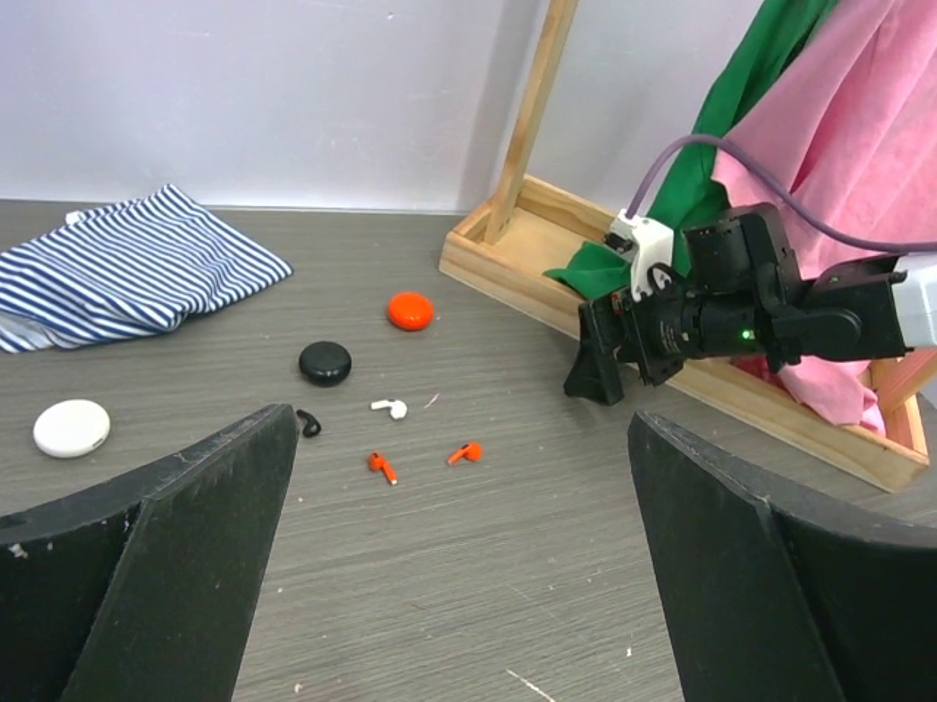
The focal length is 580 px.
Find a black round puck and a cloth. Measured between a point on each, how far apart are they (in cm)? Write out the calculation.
Black round puck: pixel (324, 359), depth ≈ 53.6 cm
Cloth: pixel (132, 266), depth ≈ 55.2 cm
Offset in the image plane ≈ 21.1 cm
Depth offset = 55.2 - 53.6 = 1.6 cm
Straight-line distance = √(offset in the image plane² + depth offset²) = √(21.1² + 1.6²) = 21.2 cm
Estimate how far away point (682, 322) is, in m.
0.490
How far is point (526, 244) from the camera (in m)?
0.790
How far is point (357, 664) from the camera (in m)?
0.379
